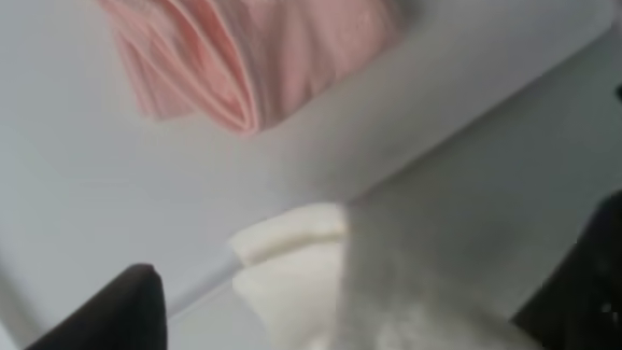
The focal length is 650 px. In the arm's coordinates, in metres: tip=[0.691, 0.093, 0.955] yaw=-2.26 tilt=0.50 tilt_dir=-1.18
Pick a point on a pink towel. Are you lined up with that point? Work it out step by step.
Pink towel: pixel (223, 4)
Where the gripper would land: (240, 201)
Error right in the picture ≈ -0.015 m
Error up in the picture ≈ 0.084 m
Picture right, in the arm's axes = (cos(yaw), sin(yaw)) = (cos(-2.26), sin(-2.26)) = (-0.636, -0.772)
Picture up, in the arm's axes = (-sin(yaw), cos(yaw)) = (0.772, -0.636)
Move = error right × picture right + error up × picture up = -0.015 × (-0.636, -0.772) + 0.084 × (0.772, -0.636) = (0.074, -0.042) m
Goal = tip + move = (0.691, 0.093) + (0.074, -0.042) = (0.765, 0.051) m
Distance to move = √(0.074² + (-0.042)²) = 0.085 m
Lined up (within 0.02 m)? 0.085 ≥ 0.02, so no
